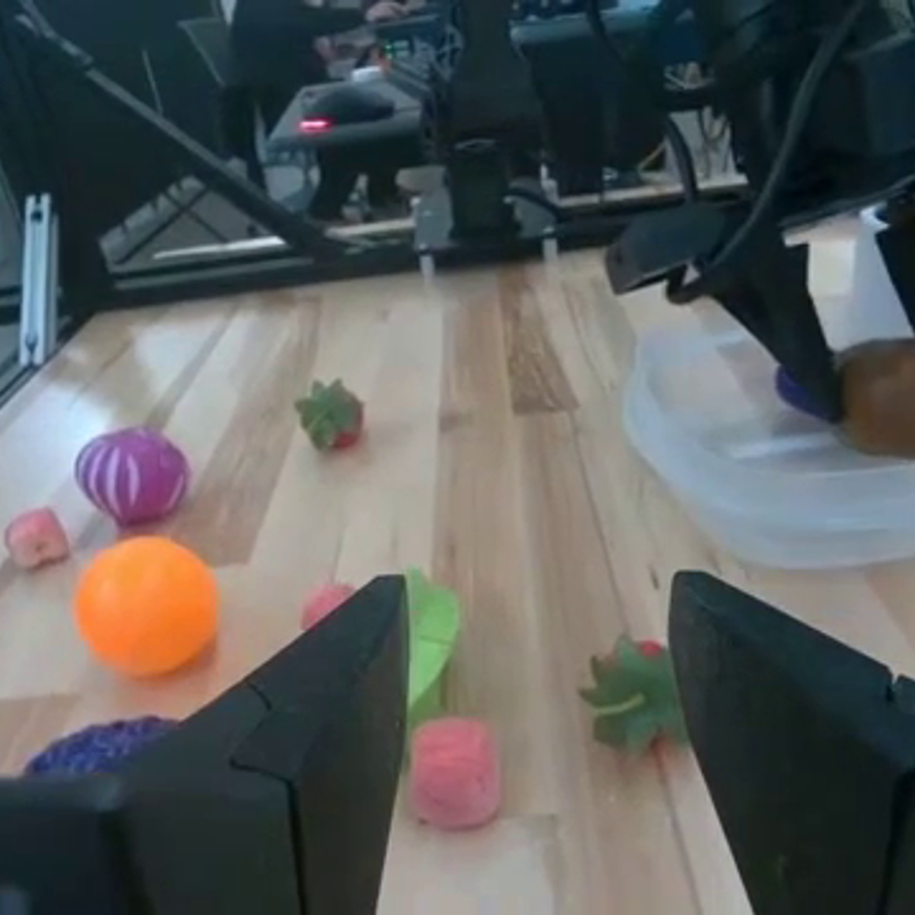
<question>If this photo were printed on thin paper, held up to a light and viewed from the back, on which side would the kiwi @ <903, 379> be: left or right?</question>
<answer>left</answer>
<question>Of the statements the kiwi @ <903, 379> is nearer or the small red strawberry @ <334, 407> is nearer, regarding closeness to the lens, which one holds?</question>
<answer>the kiwi is nearer</answer>
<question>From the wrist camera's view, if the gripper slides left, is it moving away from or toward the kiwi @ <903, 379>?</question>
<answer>away from</answer>
